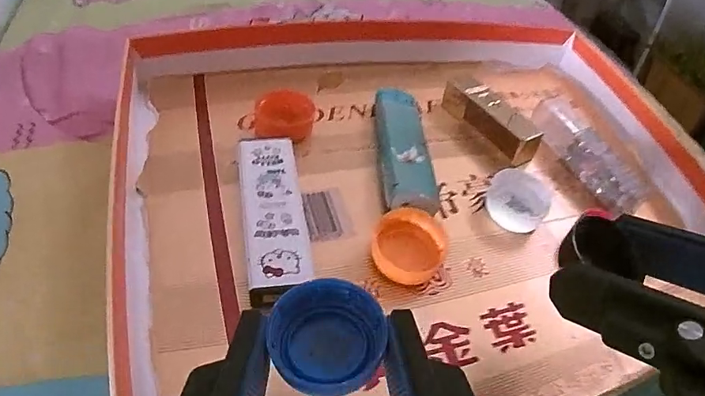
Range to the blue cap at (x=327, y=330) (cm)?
From the viewpoint of this photo, the blue cap at (x=327, y=330) is 12 centimeters away.

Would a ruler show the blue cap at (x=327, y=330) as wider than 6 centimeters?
no

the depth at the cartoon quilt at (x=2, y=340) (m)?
Relative to the camera, the cartoon quilt at (x=2, y=340) sits at a depth of 0.15 meters.

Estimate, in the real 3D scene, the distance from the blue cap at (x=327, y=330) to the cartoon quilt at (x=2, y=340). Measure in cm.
Between the blue cap at (x=327, y=330) and the cartoon quilt at (x=2, y=340), the distance is 13 centimeters.

